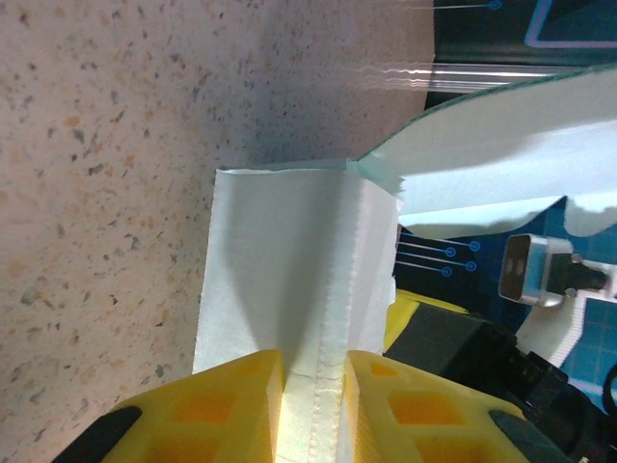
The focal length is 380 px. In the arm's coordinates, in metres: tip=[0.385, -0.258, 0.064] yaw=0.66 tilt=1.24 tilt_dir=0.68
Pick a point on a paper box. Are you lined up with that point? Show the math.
Paper box: pixel (301, 259)
Spot straight below the gripper: (313, 368)
Offset right in the picture ~ 0.012 m, ignoring height (the point only appears left of the landing spot because of the viewpoint)
Offset up in the picture ~ 0.024 m
Picture right, in the arm's axes = (cos(yaw), sin(yaw)) = (cos(0.66), sin(0.66)) = (0.790, 0.613)
Picture up, in the arm's axes = (-sin(yaw), cos(yaw)) = (-0.613, 0.790)
Move = offset right * picture right + offset up * picture up = 0.012 * (0.790, 0.613) + 0.024 * (-0.613, 0.790) = (-0.005, 0.026) m
New position = tip + move = (0.385, -0.258) + (-0.005, 0.026) = (0.380, -0.232) m
Length of the move = sqrt((-0.005)**2 + 0.026**2) = 0.026 m
Lined up (within 0.02 m)? 0.026 >= 0.02, so no
